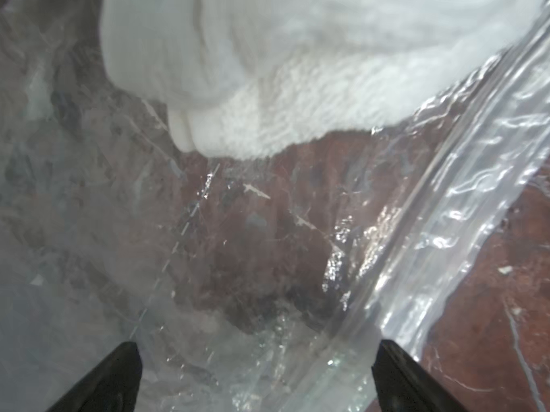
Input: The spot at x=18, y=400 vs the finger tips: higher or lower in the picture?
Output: Lower.
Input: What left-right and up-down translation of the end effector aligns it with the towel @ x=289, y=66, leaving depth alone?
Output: 0.006 m right / 0.086 m up.
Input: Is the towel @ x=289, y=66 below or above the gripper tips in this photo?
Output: Above.
